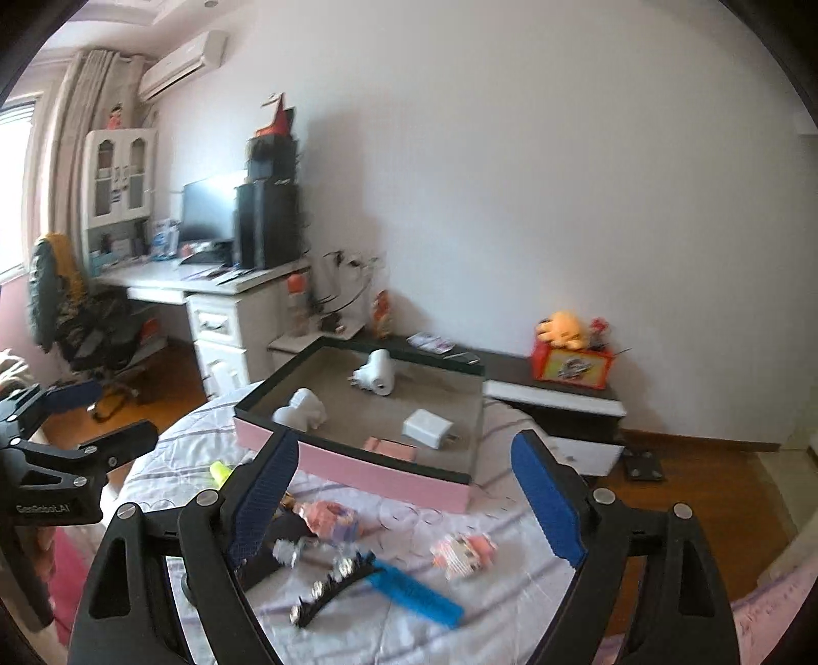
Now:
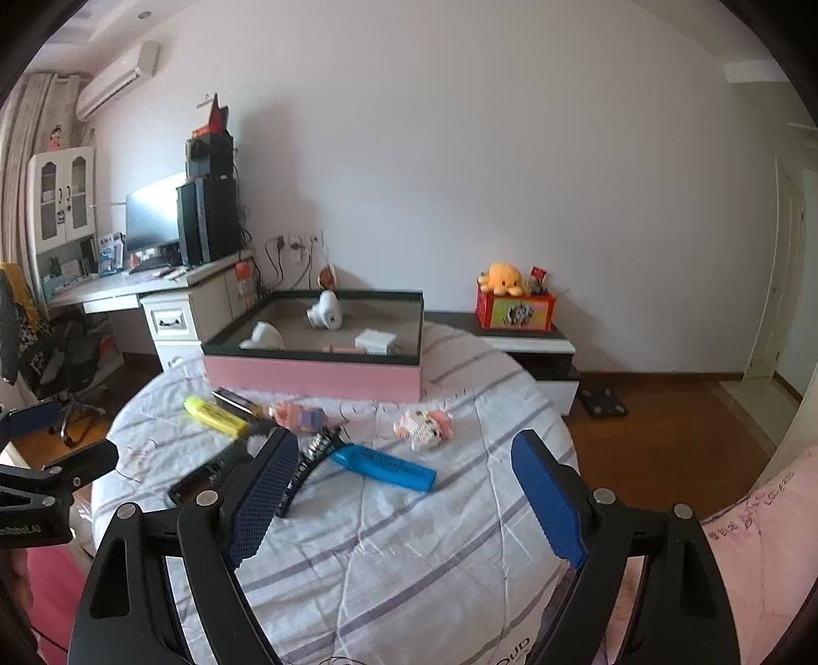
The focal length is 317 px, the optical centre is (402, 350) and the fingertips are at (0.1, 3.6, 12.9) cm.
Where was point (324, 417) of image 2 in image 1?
[359, 530]
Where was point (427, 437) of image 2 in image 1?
[464, 570]
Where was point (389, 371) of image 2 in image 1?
[435, 483]
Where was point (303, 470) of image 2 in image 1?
[328, 588]
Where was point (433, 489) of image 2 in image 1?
[457, 624]
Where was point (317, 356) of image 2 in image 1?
[358, 454]
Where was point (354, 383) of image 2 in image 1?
[396, 485]
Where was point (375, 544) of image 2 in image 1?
out of view
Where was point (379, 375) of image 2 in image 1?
[424, 485]
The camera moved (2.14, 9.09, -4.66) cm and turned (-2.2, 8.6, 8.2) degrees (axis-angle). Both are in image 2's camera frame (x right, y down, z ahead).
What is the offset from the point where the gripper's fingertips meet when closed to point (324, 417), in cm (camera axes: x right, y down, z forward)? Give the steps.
Same point in image 1: (359, 530)
Lens distortion: too large to triangulate
Estimated depth ≈ 28.8 cm
Right of the camera ≈ -7.4 cm
Down from the camera ≈ 6.3 cm
Offset = (right, down, depth) - fingertips = (-7.4, 6.3, 28.8) - (0.1, 3.6, 12.9) = (-7.5, 2.7, 15.9) cm
Would the fingertips close on that exact spot? no
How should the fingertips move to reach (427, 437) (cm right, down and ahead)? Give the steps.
Same point in image 1: (464, 570)
Lens distortion: too large to triangulate
Estimated depth ≈ 27.2 cm
Right of the camera ≈ 2.2 cm
Down from the camera ≈ 7.7 cm
Offset = (right, down, depth) - fingertips = (2.2, 7.7, 27.2) - (0.1, 3.6, 12.9) = (2.1, 4.1, 14.3) cm
Would the fingertips close on that exact spot? no
